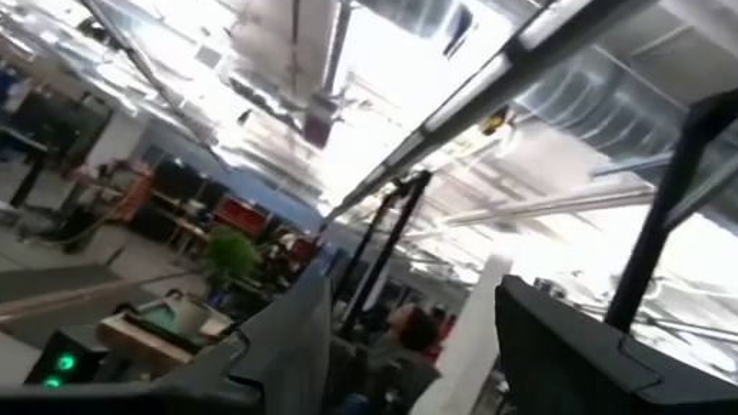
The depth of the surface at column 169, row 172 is 5.8 m.
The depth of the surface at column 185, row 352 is 1.7 m.
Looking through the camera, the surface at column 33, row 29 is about 5.3 m away.
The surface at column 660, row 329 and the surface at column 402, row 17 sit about 4.3 m from each other.
